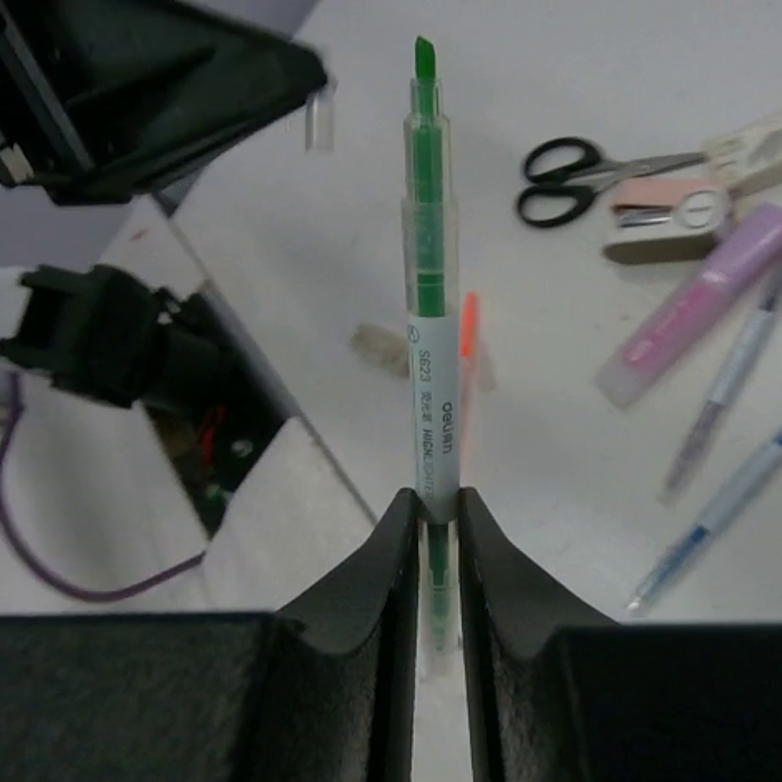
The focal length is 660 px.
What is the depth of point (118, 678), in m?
0.03
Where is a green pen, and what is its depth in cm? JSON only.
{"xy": [430, 239], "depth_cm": 11.3}
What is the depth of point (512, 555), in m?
0.10
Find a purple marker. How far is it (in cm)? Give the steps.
Location: (686, 316)
Endpoints: (679, 287), (714, 322)
Size in pixels = sqrt((714 - 679)**2 + (322 - 287)**2) = 49 px
Actual size ~ 2.4 cm
Distance = focal length * actual size / size in pixels = 660 * 2.4 / 49 = 32.3 cm
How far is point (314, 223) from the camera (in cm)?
52.7
